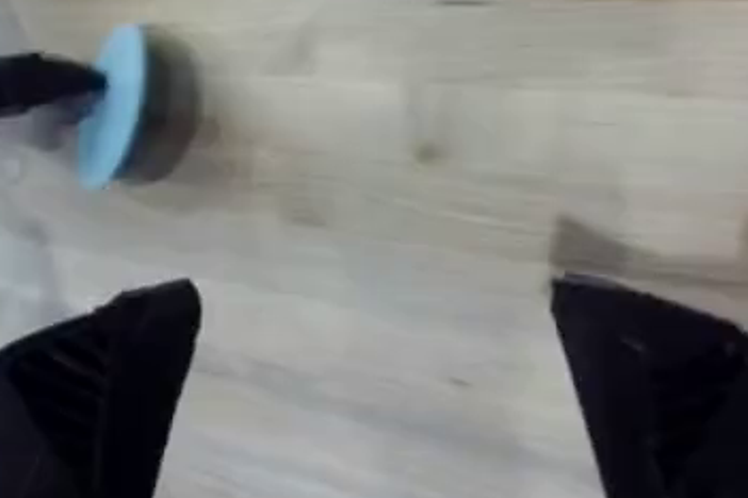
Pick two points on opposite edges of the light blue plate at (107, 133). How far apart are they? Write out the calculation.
True span ≈ 11.1 cm
Edges: (93, 187), (134, 26)
Apparent span = √((134 - 93)² + (187 - 26)²) = 166 px
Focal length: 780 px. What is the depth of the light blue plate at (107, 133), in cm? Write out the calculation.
Distance from the camera = focal length · true span / apparent span = 780 · 11.1 / 166 = 52.2 cm
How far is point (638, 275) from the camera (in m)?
0.387
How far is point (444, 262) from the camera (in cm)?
43.8
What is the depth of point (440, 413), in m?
0.444
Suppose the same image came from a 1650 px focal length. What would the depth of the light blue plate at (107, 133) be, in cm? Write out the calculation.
Distance from the camera = focal length · true span / apparent span = 1650 · 11.1 / 166 = 110.3 cm
